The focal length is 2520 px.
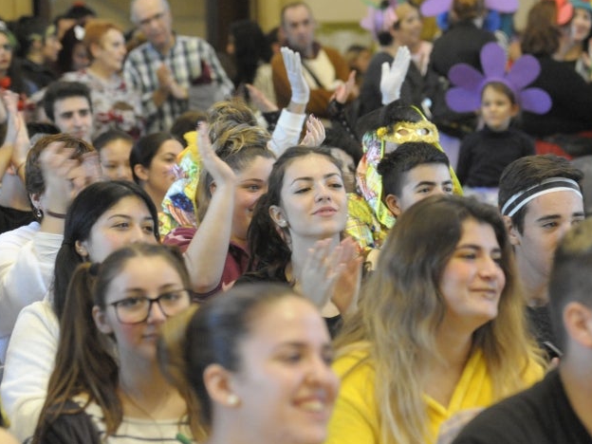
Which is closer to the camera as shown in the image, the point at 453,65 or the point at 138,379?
the point at 138,379

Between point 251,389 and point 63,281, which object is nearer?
point 251,389

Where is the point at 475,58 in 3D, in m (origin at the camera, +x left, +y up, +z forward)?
(-0.88, 0.80, 12.37)

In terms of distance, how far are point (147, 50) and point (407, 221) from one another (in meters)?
8.26

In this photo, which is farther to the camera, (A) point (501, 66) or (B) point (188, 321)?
(A) point (501, 66)

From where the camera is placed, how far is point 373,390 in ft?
16.1

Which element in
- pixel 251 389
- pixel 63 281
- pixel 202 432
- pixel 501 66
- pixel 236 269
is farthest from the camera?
pixel 501 66

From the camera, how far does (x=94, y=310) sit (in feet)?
17.2

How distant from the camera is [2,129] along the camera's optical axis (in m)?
11.5

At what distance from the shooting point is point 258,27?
15941mm

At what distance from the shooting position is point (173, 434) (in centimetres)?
505

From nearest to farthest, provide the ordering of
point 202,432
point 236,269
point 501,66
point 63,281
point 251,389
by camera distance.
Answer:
point 251,389, point 202,432, point 63,281, point 236,269, point 501,66

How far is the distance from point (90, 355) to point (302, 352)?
137 centimetres

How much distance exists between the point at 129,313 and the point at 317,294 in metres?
0.61

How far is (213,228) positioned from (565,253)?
8.53 feet

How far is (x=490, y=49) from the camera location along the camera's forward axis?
11.5m

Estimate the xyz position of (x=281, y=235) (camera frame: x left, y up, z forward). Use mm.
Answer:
(40, -37, 6843)

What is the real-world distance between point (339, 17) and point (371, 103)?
360 inches

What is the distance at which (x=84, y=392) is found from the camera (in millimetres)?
5122

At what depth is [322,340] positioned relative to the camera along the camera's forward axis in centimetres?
394

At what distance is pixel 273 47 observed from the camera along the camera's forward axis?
15912mm

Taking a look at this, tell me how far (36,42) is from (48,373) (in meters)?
9.77

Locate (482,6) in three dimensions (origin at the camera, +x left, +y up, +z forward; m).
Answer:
(-0.96, 1.11, 13.02)
